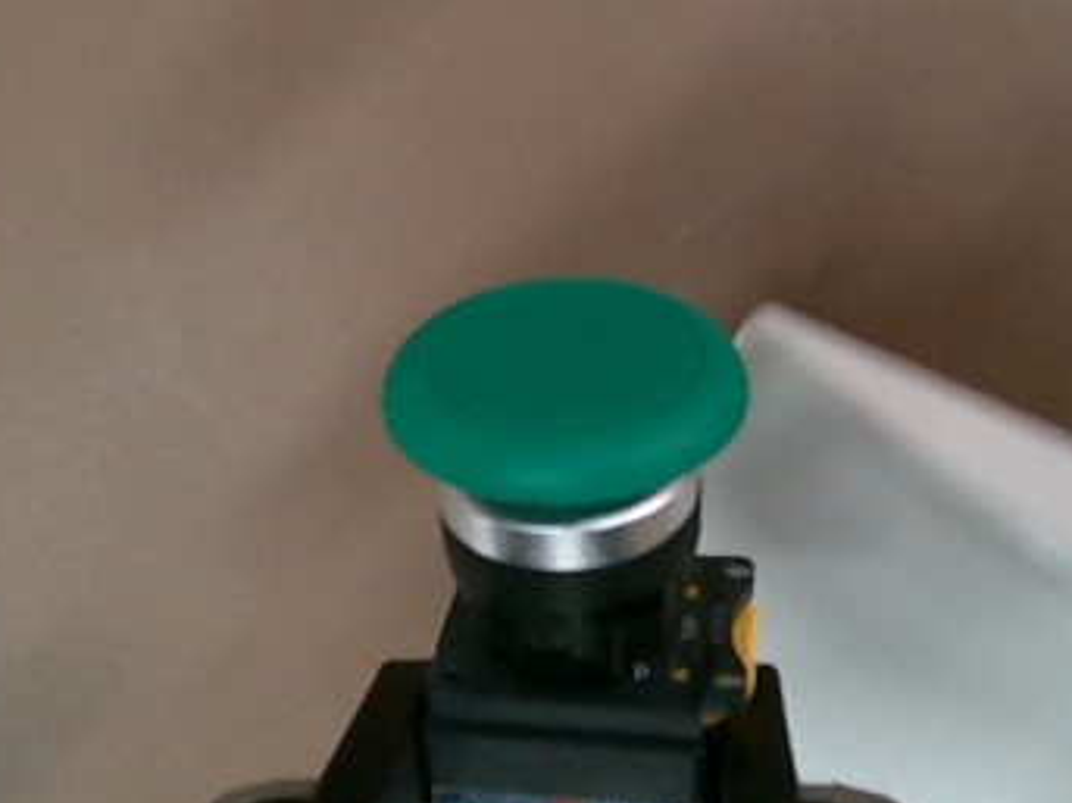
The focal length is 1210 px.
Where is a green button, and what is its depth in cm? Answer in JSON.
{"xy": [576, 395], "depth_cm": 12.4}
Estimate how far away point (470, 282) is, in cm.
35.2
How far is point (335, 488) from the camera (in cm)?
38.5
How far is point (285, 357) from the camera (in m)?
0.374
